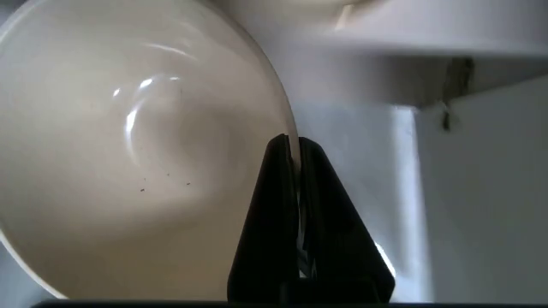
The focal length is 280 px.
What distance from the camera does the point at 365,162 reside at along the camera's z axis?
1.986 feet

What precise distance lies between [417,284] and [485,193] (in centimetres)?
38.7

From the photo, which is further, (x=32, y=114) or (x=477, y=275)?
(x=477, y=275)

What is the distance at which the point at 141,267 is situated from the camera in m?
0.16

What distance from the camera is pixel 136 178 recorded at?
0.595ft

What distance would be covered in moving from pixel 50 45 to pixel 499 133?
0.36 metres

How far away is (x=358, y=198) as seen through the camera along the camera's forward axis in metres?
0.61

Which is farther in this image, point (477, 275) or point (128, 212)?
point (477, 275)

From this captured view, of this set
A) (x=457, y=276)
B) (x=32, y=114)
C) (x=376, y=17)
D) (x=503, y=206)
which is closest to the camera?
(x=32, y=114)

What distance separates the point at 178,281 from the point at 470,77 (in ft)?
1.17

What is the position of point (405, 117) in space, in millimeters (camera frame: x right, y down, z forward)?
(278, -75, 589)

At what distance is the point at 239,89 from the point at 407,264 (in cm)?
60.5

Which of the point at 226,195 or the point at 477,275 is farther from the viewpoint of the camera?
the point at 477,275

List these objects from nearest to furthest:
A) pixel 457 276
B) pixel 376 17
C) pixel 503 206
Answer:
1. pixel 376 17
2. pixel 503 206
3. pixel 457 276

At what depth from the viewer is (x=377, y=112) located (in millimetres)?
593

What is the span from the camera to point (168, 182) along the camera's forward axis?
0.18 m

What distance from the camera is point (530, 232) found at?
0.818 ft

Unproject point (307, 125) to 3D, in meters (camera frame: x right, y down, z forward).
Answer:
(0.077, -0.062, 0.619)

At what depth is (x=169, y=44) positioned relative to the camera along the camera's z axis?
15.5 cm

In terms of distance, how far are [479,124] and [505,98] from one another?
0.05 meters

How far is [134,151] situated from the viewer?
0.18 meters

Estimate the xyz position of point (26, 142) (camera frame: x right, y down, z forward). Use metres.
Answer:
(-0.135, -0.006, 0.154)

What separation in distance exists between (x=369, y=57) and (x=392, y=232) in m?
0.37
